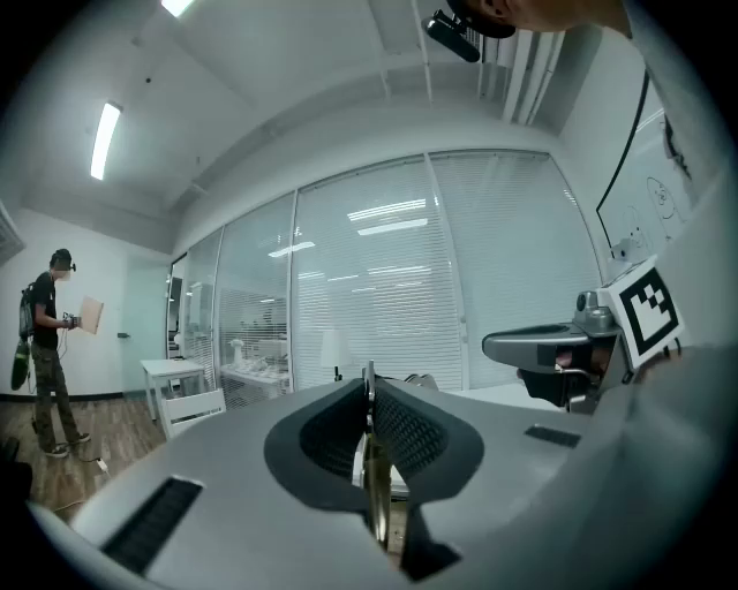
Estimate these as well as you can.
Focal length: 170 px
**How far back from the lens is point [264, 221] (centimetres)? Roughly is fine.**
144 centimetres

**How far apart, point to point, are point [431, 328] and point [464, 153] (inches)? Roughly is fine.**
52 inches

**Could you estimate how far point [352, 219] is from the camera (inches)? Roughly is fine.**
46 inches

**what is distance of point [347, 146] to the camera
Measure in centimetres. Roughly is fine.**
131 centimetres

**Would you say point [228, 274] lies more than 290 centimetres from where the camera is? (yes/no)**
no

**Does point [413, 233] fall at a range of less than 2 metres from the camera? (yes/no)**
yes

